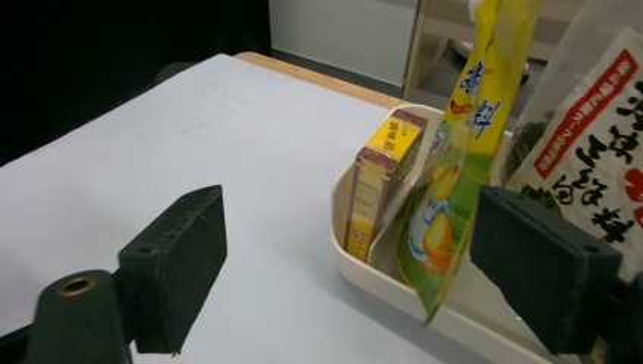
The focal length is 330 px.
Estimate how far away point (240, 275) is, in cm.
27.4
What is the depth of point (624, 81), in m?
0.142
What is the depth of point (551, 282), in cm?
7.1
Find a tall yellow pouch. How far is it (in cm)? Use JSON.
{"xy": [440, 207], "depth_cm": 18.1}
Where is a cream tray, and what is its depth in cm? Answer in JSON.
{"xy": [499, 343], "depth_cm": 19.6}
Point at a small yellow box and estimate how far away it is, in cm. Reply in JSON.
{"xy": [387, 155], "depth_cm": 19.2}
